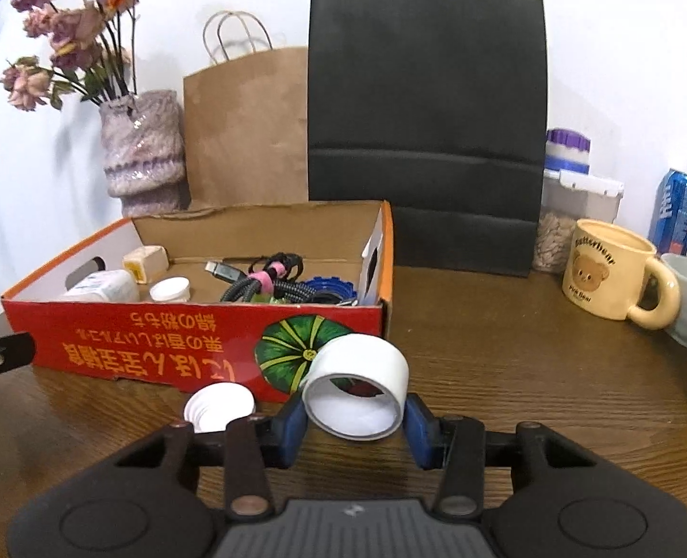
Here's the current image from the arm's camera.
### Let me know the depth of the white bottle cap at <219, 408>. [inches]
The white bottle cap at <219, 408> sits about 6.9 in away.

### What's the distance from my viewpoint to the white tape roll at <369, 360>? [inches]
About 5.1 in from the camera.

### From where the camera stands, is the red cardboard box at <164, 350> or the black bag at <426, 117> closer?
Should be the red cardboard box.

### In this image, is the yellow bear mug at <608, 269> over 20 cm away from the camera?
yes

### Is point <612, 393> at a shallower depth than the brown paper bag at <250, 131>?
yes

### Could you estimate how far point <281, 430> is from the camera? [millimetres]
That's 98 mm.

